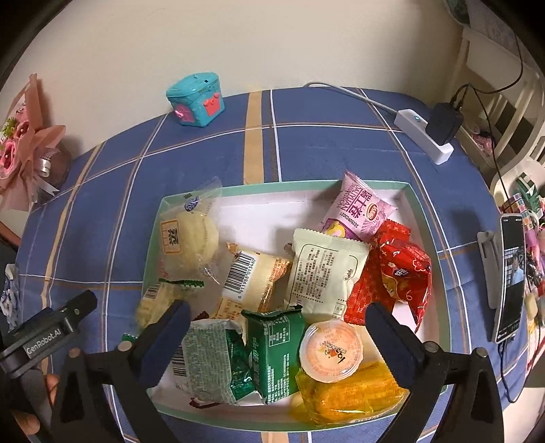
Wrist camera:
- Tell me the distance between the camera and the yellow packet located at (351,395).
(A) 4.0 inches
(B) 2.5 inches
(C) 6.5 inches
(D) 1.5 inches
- (A) 4.0 inches
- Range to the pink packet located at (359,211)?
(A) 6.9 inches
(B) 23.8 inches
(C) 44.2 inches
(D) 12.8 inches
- (A) 6.9 inches
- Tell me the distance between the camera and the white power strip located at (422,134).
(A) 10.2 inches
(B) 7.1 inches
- (A) 10.2 inches
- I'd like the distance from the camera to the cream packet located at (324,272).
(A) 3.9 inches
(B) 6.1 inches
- (B) 6.1 inches
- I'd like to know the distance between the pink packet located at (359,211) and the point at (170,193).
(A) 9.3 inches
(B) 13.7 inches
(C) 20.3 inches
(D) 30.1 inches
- (A) 9.3 inches
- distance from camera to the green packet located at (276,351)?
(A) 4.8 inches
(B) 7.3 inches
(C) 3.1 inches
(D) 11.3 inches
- (A) 4.8 inches
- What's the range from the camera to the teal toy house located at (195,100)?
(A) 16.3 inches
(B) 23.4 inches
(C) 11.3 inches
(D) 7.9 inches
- (C) 11.3 inches
